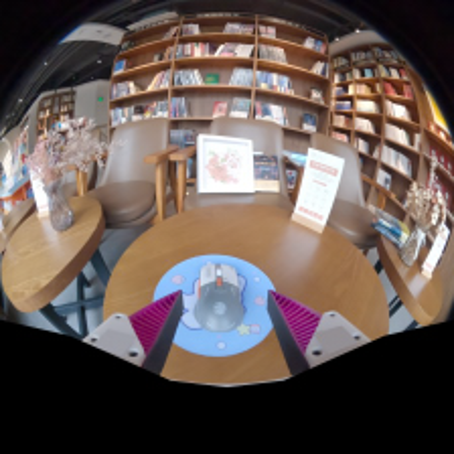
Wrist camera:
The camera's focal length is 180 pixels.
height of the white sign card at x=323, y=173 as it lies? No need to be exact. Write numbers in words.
twenty centimetres
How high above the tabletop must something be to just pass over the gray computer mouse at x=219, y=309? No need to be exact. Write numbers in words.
five centimetres
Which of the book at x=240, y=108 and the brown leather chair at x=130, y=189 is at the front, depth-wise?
the brown leather chair
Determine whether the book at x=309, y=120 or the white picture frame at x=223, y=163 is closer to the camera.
the white picture frame
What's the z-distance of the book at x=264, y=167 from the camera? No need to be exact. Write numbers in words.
ninety-two centimetres
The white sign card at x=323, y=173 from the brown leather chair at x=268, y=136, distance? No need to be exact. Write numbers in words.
sixty-seven centimetres
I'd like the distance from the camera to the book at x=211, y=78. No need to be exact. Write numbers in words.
one hundred forty-five centimetres
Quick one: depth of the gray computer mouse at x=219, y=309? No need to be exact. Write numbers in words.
twenty-one centimetres
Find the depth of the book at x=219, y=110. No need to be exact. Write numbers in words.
one hundred seventy-one centimetres
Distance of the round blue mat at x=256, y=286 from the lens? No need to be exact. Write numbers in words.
thirty centimetres
